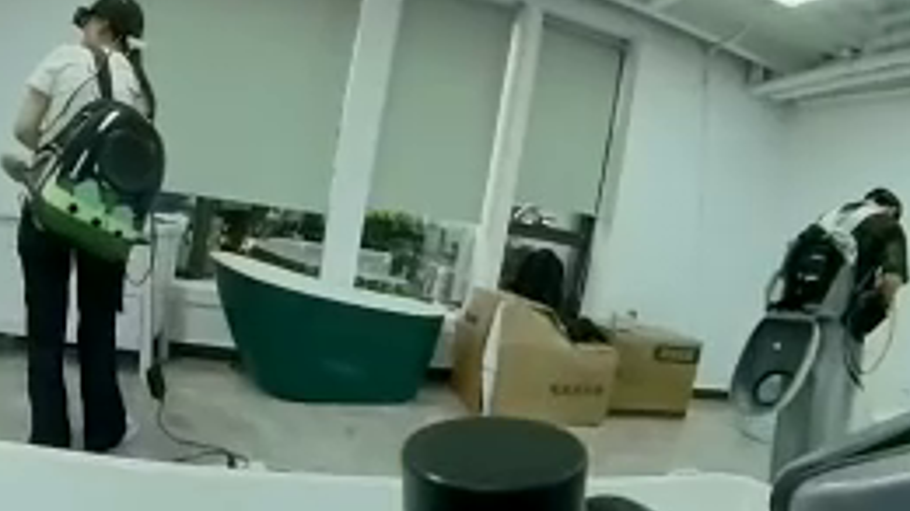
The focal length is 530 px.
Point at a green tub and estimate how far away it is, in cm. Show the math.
Location: (313, 341)
Endpoints: (225, 318), (425, 369)
Apparent span = sqrt((425 - 225)**2 + (369 - 318)**2) = 206 px
Actual span ~ 98.6 cm
Depth = focal length * actual span / apparent span = 530 * 98.6 / 206 = 253.7 cm
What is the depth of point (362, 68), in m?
2.85
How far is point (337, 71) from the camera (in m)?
2.89
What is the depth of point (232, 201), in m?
2.89
